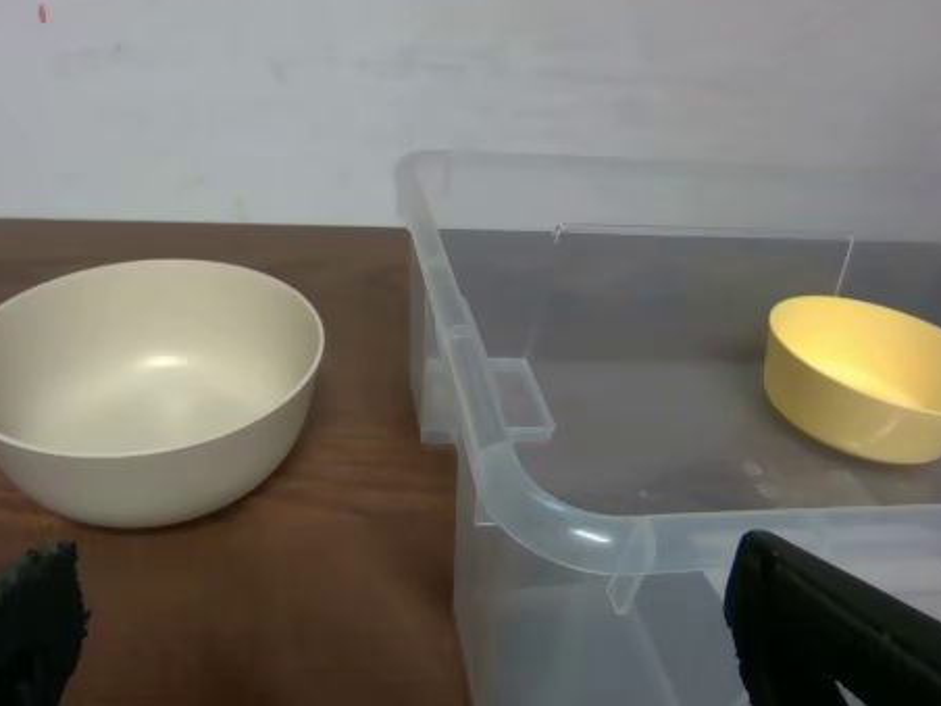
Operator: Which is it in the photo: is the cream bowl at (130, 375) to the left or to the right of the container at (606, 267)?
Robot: left
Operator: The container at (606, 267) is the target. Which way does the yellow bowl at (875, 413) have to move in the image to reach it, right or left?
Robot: left
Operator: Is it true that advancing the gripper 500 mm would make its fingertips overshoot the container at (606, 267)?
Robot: yep
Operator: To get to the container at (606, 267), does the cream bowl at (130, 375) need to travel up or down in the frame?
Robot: up
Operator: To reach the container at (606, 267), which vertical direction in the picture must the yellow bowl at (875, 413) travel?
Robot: up
